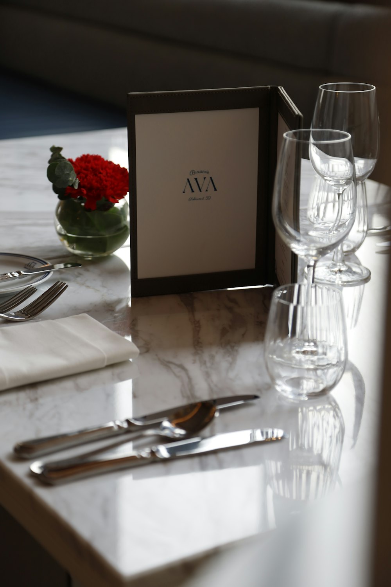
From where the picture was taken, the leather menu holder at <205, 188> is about 1273 millimetres away.
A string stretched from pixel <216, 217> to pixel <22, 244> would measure 306 millimetres.
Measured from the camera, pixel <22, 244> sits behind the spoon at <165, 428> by 507 millimetres.
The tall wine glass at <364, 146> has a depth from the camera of 1307 millimetres.
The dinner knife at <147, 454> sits 911 millimetres from the camera.
